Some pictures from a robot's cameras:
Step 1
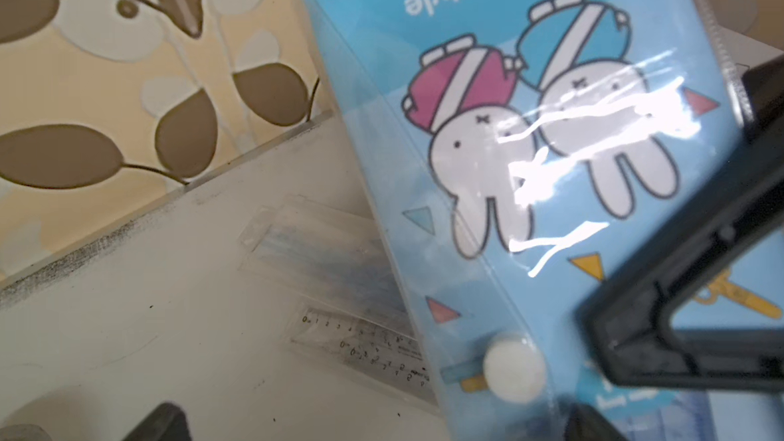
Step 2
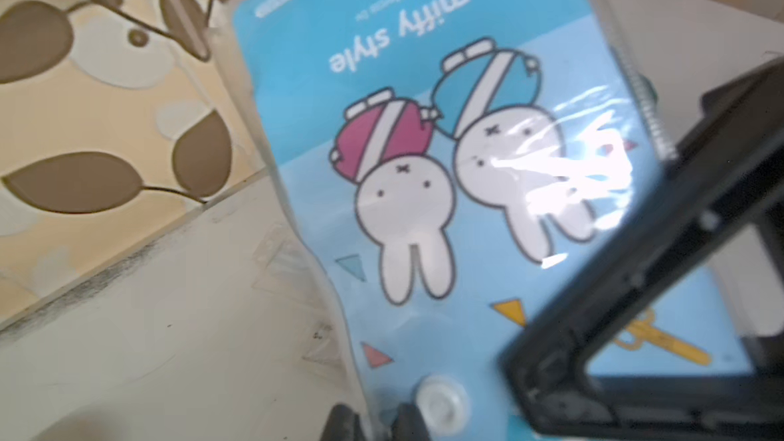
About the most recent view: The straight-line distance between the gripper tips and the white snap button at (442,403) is 0.015 m.
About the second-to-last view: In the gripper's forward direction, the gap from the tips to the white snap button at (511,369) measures 0.006 m.
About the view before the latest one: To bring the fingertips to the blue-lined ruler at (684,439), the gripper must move 0.067 m right, 0.003 m down and 0.001 m back.
